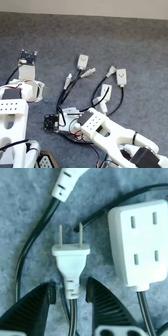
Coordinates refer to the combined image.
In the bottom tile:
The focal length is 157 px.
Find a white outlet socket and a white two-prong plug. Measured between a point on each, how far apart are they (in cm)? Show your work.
White outlet socket: pixel (138, 245), depth: about 9.0 cm
White two-prong plug: pixel (71, 259), depth: about 10.0 cm
Gap across the image: about 3.9 cm
Depth gap = 10.0 - 9.0 = 1.0 cm
Distance = sqrt(gap across the image^2 + depth gap^2) = sqrt(3.9^2 + 1.0^2) = 4.0 cm
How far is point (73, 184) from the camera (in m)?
0.089
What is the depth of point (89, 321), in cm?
13.1
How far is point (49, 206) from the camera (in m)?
0.094
